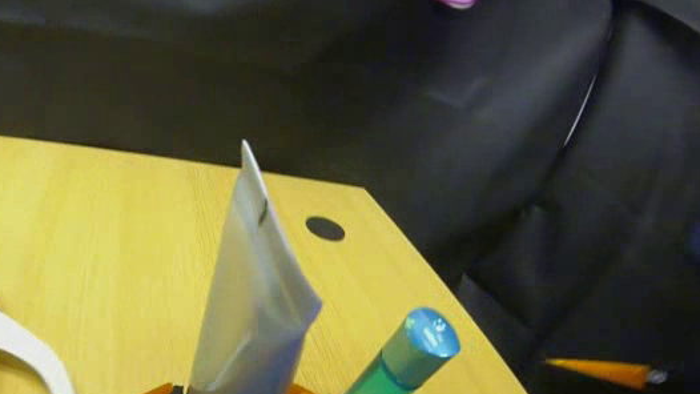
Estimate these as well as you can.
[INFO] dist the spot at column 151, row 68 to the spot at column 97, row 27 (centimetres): 9
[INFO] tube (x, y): column 250, row 328
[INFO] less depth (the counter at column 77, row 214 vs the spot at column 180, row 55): counter at column 77, row 214
